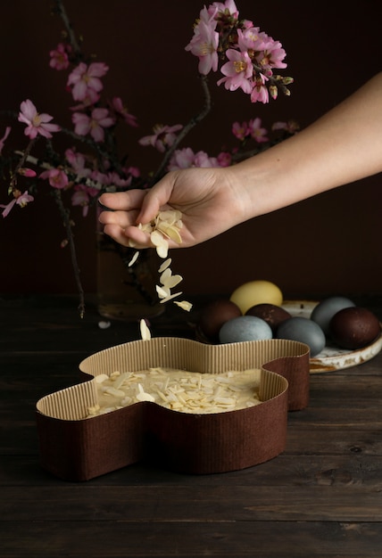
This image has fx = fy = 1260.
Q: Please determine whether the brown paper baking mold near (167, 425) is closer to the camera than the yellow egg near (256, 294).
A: Yep.
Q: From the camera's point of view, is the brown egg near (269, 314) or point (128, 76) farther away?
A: Point (128, 76) is farther.
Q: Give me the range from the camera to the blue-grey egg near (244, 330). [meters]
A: The depth is 1.313 meters.
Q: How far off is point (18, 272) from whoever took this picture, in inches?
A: 65.8 inches.
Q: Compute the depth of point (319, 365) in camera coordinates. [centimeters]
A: About 130.7 centimeters.
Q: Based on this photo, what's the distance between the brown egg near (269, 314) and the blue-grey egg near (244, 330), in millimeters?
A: 61 millimeters or so.
